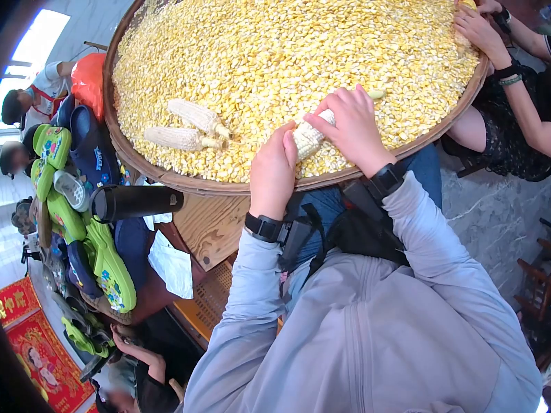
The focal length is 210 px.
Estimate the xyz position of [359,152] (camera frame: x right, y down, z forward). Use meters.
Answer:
(0.114, -0.076, 0.269)

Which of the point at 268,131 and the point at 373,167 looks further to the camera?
the point at 268,131

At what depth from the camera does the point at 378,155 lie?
259 millimetres

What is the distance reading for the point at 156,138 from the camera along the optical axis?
0.402 meters

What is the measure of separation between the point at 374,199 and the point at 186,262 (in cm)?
48.6

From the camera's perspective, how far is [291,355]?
0.627 feet

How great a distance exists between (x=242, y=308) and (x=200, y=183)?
0.773 feet

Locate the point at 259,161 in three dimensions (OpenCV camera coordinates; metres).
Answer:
(-0.025, -0.067, 0.312)

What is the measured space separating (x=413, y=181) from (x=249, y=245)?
261mm

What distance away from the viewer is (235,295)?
1.107 feet

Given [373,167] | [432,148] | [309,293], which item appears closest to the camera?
[373,167]

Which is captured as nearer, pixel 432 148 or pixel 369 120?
pixel 369 120

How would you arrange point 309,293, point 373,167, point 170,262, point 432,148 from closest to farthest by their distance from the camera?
point 373,167
point 309,293
point 432,148
point 170,262

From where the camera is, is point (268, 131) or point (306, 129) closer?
point (306, 129)

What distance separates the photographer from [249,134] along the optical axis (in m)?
0.388

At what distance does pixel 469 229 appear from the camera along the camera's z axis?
814 mm

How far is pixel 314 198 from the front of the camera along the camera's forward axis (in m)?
0.439

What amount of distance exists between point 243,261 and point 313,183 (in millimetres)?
168

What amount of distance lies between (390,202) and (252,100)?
310 millimetres

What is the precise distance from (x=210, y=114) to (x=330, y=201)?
31.0 cm

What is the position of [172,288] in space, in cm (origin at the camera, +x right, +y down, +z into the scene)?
(-31.9, 24.7, 55.5)

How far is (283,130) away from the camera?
30.5cm

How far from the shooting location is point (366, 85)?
1.012 feet
